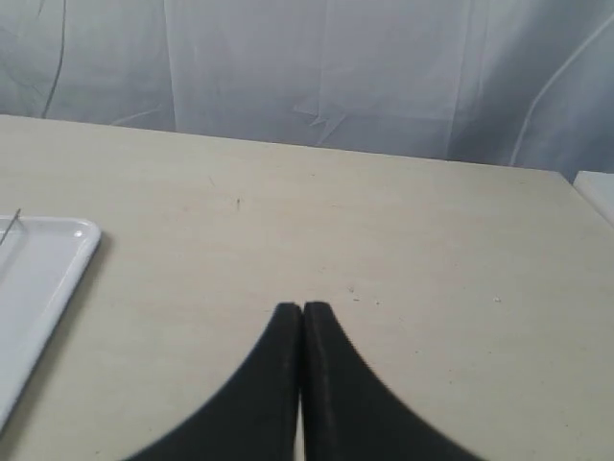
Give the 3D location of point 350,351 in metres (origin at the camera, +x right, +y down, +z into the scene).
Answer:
(0.009, 0.027, 0.092)

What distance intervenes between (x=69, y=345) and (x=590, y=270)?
47.7cm

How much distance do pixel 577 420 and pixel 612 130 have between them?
606 mm

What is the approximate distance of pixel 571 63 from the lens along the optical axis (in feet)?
2.35

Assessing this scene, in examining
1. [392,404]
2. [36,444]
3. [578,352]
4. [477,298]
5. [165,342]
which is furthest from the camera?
[477,298]

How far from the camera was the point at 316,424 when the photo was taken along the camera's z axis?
0.237 ft

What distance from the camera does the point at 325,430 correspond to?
0.07 meters

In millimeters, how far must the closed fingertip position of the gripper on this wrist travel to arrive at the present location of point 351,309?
285

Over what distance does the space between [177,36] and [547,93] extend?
57.7 cm

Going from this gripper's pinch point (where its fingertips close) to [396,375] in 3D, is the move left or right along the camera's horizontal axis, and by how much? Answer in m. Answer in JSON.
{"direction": "right", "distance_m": 0.066}

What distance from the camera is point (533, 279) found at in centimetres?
45.9

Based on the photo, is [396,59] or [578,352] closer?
[578,352]

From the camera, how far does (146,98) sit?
78.4 cm

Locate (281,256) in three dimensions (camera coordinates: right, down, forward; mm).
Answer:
(-23, 45, 450)

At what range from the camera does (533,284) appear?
451 mm

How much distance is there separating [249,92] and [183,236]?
0.37 metres

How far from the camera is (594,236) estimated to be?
536mm

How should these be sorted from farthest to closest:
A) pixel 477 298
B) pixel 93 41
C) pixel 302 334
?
1. pixel 93 41
2. pixel 477 298
3. pixel 302 334

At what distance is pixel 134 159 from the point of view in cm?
59.6

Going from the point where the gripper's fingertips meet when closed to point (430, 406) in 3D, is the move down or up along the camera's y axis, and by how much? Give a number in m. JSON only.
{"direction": "down", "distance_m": 0.101}

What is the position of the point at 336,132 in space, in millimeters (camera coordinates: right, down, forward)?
(52, -131, 793)

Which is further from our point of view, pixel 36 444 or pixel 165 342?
pixel 165 342

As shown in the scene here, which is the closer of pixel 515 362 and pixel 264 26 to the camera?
pixel 515 362

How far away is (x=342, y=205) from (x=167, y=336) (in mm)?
261

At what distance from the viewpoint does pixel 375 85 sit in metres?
0.75

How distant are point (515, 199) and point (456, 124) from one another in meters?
0.22

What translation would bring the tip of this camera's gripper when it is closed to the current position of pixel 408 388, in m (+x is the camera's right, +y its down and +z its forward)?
(0.073, 0.093, 0.214)
